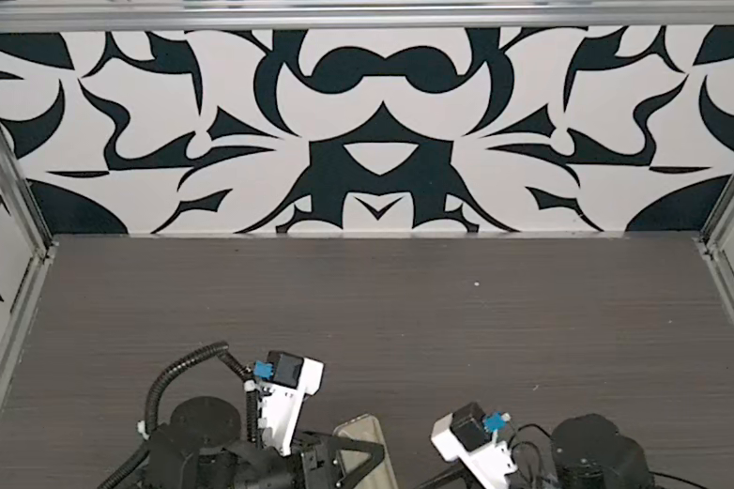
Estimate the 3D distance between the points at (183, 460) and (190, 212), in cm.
76.8
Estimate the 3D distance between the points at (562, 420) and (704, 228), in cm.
84.6
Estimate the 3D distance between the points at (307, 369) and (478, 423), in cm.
16.1
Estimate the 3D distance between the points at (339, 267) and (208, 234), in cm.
24.1
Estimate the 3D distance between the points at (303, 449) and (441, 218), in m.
0.727
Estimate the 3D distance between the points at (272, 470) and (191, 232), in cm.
73.1
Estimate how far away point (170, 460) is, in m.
0.533
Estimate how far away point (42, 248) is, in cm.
125.0
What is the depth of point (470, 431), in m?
0.617
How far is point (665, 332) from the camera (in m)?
1.127
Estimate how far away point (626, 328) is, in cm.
113.1
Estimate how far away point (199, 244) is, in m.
1.233
